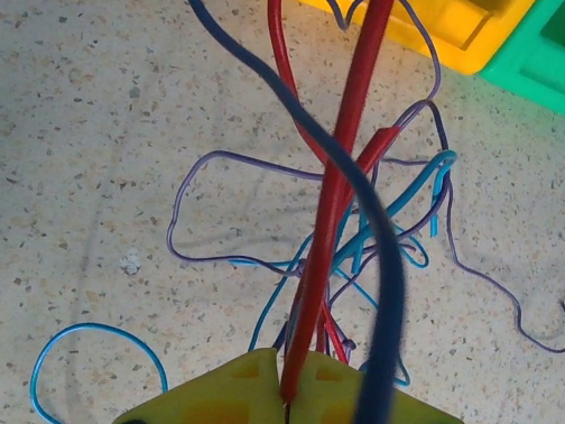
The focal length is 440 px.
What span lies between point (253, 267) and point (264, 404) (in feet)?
0.409

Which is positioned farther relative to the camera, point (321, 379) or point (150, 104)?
point (150, 104)

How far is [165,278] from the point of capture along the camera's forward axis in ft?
0.586

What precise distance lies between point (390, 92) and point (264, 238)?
10.6 cm

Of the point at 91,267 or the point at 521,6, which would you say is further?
the point at 521,6

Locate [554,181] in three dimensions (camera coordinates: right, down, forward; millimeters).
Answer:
(171, -19, 274)

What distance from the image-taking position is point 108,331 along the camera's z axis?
168 mm

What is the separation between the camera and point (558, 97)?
0.232 meters

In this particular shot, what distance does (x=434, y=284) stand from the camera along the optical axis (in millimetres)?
230

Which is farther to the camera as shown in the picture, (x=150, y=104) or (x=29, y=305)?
(x=150, y=104)

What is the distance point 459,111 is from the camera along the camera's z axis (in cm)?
25.0

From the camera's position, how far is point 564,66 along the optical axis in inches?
8.74

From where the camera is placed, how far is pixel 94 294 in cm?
16.8

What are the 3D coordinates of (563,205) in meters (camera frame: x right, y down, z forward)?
(0.178, -0.004, 0.274)

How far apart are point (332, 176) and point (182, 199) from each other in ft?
0.428

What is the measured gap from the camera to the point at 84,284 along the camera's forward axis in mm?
167

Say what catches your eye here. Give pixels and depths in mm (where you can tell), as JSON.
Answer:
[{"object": "red cable", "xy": [374, 149]}, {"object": "dark blue cable", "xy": [390, 287]}, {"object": "yellow bin", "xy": [459, 16], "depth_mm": 200}, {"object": "table", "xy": [33, 117], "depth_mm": 167}]

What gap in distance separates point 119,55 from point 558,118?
26.7 cm
